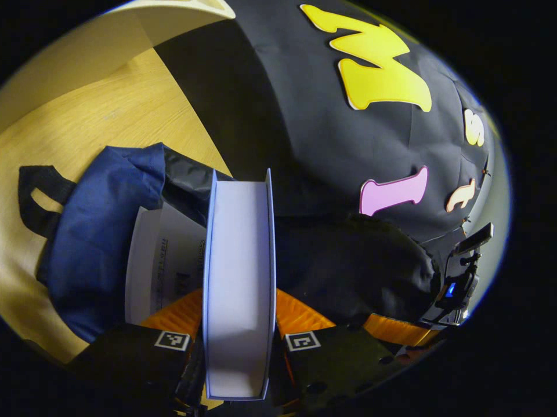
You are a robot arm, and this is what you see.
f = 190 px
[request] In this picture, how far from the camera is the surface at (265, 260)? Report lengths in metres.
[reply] approx. 0.107 m
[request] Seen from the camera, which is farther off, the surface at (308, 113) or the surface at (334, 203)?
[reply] the surface at (334, 203)
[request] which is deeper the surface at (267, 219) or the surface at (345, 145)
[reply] the surface at (345, 145)
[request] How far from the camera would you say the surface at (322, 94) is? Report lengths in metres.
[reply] approx. 0.312 m
